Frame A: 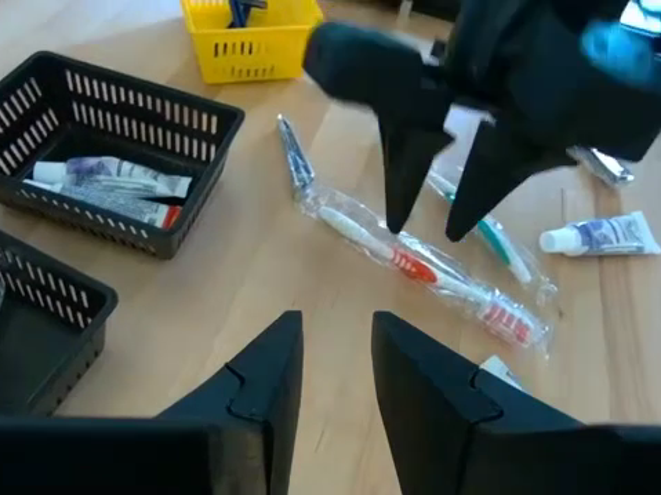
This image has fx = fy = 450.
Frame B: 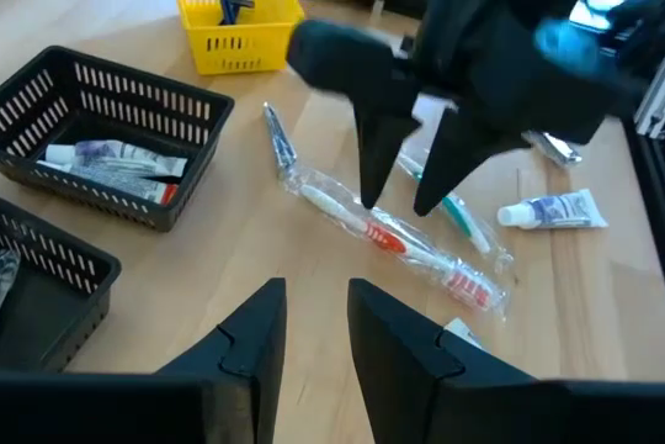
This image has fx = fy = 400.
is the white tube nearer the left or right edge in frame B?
Right

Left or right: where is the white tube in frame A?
Right

